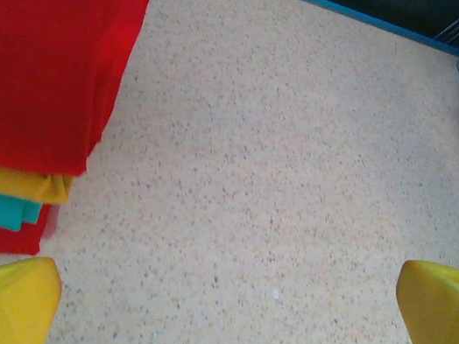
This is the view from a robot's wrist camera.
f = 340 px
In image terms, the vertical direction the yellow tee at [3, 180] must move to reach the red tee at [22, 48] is up.
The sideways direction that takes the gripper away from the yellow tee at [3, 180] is right.
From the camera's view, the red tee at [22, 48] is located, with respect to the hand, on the left.
